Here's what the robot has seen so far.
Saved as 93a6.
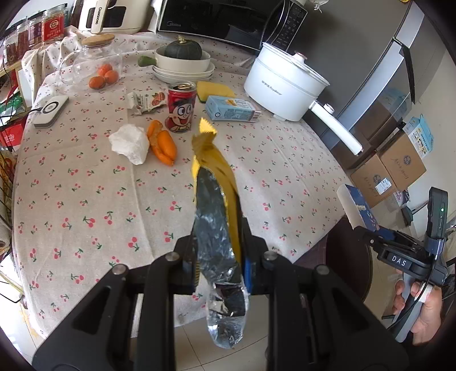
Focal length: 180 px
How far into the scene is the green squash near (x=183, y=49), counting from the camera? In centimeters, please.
33.9 centimetres

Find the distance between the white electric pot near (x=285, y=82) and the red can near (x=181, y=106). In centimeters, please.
28.9 centimetres

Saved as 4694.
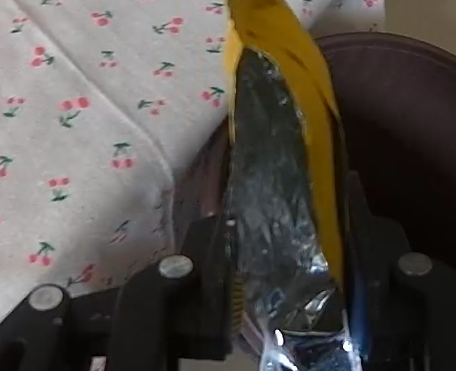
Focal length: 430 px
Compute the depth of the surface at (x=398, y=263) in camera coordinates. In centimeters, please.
8.0 centimetres

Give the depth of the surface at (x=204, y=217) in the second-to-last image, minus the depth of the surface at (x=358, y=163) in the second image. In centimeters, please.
-33.0 centimetres

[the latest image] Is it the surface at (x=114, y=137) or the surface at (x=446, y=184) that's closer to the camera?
The surface at (x=114, y=137)

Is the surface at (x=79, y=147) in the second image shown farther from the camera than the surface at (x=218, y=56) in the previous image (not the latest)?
No

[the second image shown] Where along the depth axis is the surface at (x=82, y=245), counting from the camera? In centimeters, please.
17.8 centimetres

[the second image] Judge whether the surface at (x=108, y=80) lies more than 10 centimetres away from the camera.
Yes

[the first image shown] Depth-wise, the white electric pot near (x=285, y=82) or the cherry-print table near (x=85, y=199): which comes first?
The cherry-print table

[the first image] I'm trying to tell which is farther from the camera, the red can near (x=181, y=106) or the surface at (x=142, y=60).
The surface at (x=142, y=60)

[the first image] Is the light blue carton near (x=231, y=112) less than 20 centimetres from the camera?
No

